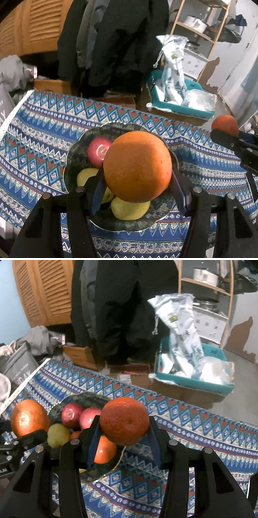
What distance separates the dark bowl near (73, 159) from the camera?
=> approximately 24.0cm
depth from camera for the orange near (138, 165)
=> approximately 8.2cm
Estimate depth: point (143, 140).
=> approximately 9.4cm
